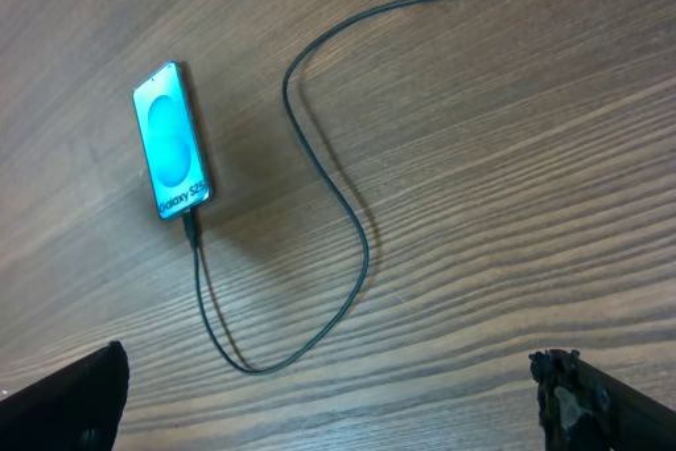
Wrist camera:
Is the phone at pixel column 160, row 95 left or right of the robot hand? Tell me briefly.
Left!
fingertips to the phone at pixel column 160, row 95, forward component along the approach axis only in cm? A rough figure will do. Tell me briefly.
36 cm forward.
